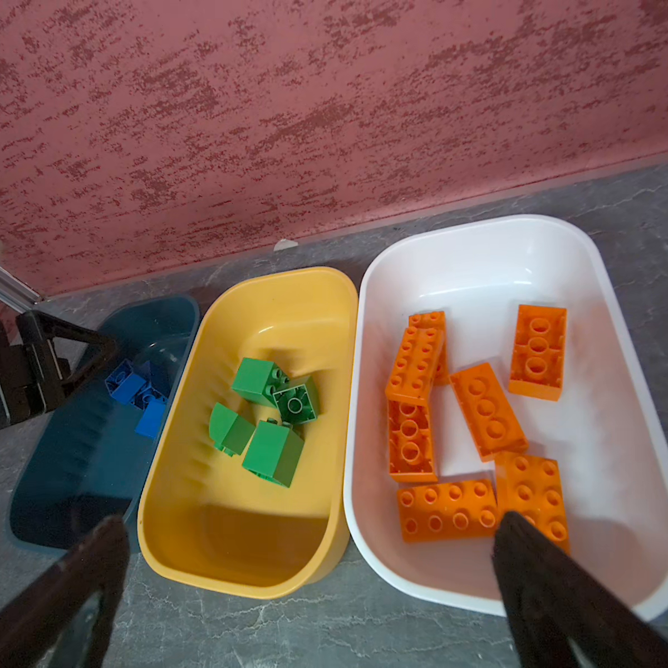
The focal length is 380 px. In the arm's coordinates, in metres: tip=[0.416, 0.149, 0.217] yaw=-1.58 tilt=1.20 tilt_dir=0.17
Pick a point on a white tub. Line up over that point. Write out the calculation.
White tub: pixel (645, 440)
Where the gripper would land: (414, 596)
Offset right in the picture ≈ 0.126 m
Offset up in the picture ≈ 0.056 m
Picture right, in the arm's axes = (cos(yaw), sin(yaw)) = (cos(-1.58), sin(-1.58)) = (-0.009, -1.000)
Picture up, in the arm's axes = (-sin(yaw), cos(yaw)) = (1.000, -0.009)
Move = offset right * picture right + offset up * picture up = 0.126 * (-0.009, -1.000) + 0.056 * (1.000, -0.009) = (0.055, -0.127) m
Goal = tip + move = (0.416, 0.149) + (0.055, -0.127) = (0.471, 0.022) m
Distance to move = sqrt(0.055^2 + (-0.127)^2) = 0.138 m
Lined up before the move (within 0.02 m)? 0.138 >= 0.02, so no
